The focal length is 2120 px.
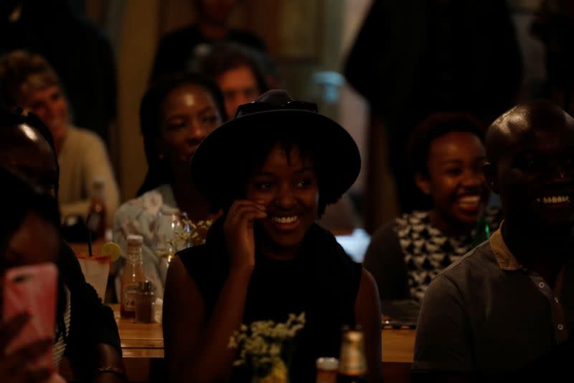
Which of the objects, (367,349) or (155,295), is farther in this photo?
(155,295)

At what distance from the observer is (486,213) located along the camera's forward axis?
796cm

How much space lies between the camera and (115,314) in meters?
7.11

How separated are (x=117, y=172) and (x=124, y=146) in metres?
0.20

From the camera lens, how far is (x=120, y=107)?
1549 centimetres

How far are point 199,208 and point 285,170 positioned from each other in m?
2.14

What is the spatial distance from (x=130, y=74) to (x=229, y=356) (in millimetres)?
10272

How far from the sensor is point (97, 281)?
6.71m

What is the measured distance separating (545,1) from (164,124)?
4.52m

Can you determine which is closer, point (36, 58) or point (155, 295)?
point (155, 295)

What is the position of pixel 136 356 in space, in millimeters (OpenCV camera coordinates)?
(-440, 481, 6199)

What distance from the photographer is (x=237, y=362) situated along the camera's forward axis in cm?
461

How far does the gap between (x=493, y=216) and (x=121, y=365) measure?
8.82 ft

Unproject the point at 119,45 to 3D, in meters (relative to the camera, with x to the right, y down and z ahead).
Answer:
(-1.22, -1.06, 15.43)

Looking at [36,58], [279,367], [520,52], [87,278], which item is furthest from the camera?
[520,52]

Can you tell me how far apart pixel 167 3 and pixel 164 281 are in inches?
338

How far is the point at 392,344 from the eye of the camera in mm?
6442

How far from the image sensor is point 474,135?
8.64m

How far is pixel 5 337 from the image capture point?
392cm

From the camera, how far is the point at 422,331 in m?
5.66

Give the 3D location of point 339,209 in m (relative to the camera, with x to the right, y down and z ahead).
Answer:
(0.30, 0.10, 12.35)

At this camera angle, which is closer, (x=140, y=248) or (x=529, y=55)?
(x=140, y=248)

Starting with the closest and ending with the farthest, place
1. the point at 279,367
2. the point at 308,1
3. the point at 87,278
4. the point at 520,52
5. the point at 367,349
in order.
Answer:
the point at 279,367
the point at 367,349
the point at 87,278
the point at 520,52
the point at 308,1
